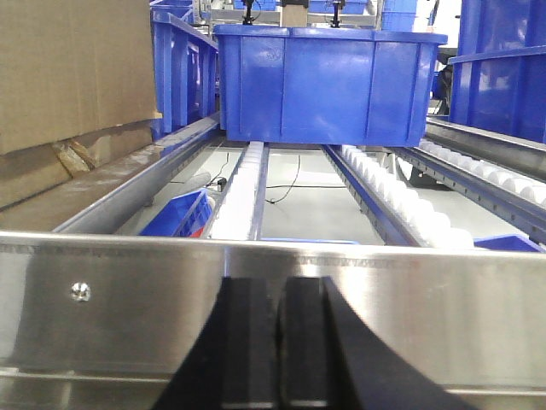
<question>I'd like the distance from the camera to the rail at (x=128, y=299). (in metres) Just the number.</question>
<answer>0.205</answer>
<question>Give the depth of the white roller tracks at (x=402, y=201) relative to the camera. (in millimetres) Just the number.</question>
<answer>389</answer>
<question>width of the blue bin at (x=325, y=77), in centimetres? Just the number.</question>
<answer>18.1</answer>
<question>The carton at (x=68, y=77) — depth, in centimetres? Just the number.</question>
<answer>33.6</answer>
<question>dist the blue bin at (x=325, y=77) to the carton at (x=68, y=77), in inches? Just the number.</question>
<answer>16.6</answer>
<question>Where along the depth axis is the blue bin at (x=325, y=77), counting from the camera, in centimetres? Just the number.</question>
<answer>66.9</answer>
